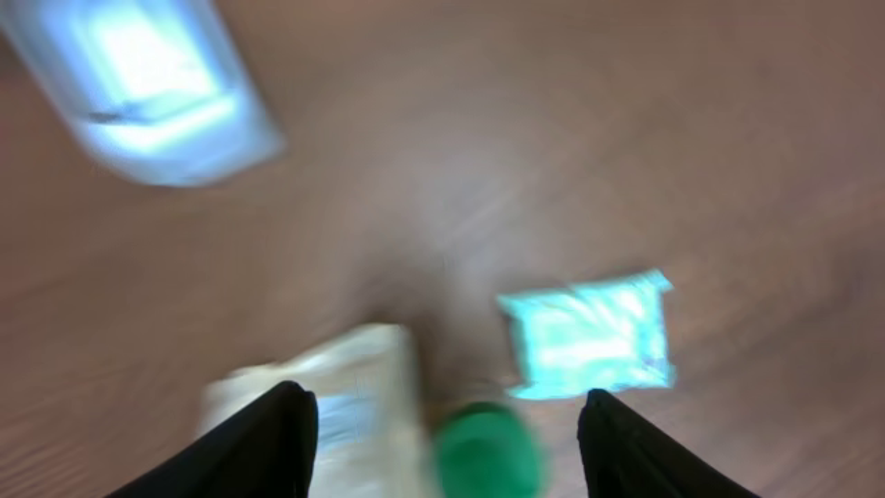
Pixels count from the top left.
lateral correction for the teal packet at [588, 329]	right
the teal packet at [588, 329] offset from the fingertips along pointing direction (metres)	0.191
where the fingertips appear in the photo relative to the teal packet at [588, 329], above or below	below
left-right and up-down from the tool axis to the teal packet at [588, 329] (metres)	0.103 right, 0.119 down
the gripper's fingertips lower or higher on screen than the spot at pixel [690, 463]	higher
